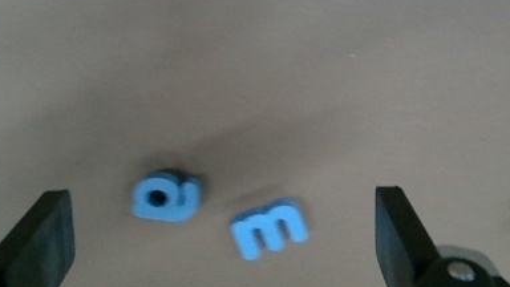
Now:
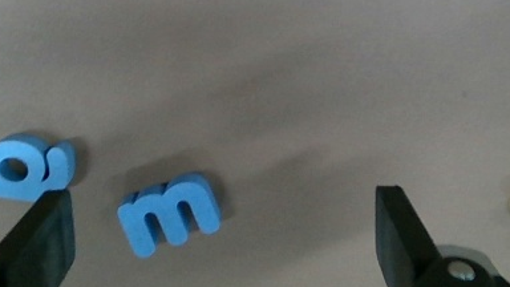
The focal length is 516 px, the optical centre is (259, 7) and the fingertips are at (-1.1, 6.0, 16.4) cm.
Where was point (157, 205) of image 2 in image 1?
[261, 222]
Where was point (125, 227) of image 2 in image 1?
[236, 238]
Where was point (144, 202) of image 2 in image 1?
[251, 220]
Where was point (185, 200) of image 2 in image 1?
[282, 218]
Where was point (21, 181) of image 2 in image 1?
[162, 206]
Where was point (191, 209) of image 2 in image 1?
[286, 224]
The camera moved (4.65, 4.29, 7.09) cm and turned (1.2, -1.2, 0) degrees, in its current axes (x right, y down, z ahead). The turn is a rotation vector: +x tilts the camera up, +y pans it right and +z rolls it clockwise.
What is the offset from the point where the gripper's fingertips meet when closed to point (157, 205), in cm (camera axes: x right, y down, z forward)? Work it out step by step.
Same point in image 1: (261, 222)
Lens distortion: small
Without the rotation = (261, 222) rotated by (-1.2, 1.2, 0) degrees = (272, 235)
Disparity in x = 272 - 157 = 115 px
Pixels from centre = 272 - 259 = 13 px
Depth = (focal length * move right - pixels from centre * move ahead) / disparity = (516 * 4.65 - 13 * 7.09) / 115 = (2399.4 - 92.17) / 115 = 2307.23 / 115 = 20.1 cm
Right of the camera = (x - centre x) * depth / focal length = (157 - 259) * 20.1 / 516 = -4.0 cm
Down from the camera = (y - centre y) * depth / focal length = (205 - 7) * 20.1 / 516 = 7.7 cm
From the fingertips = (right, down, depth) - fingertips = (-4.0, 7.7, 20.1) - (-1.1, 6.0, 16.4) = (-2.9, 1.7, 3.7) cm
Would closing now pinch that exact spot? no
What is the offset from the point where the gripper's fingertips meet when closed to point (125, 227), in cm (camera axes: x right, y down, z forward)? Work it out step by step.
Same point in image 1: (236, 238)
Lens distortion: small
Without the rotation = (236, 238) rotated by (-1.2, 1.2, 0) degrees = (247, 251)
Disparity in x = 247 - 125 = 122 px
Pixels from centre = 247 - 259 = -12 px
Depth = (focal length * move right - pixels from centre * move ahead) / disparity = (516 * 4.65 - (-12) * 7.09) / 122 = (2399.4 - (-85.08)) / 122 = 2484.48 / 122 = 20.4 cm
Right of the camera = (x - centre x) * depth / focal length = (125 - 259) * 20.4 / 516 = -5.3 cm
Down from the camera = (y - centre y) * depth / focal length = (227 - 7) * 20.4 / 516 = 8.7 cm
From the fingertips = (right, down, depth) - fingertips = (-5.3, 8.7, 20.4) - (-1.1, 6.0, 16.4) = (-4.2, 2.7, 4.0) cm
Would closing now pinch that exact spot? no
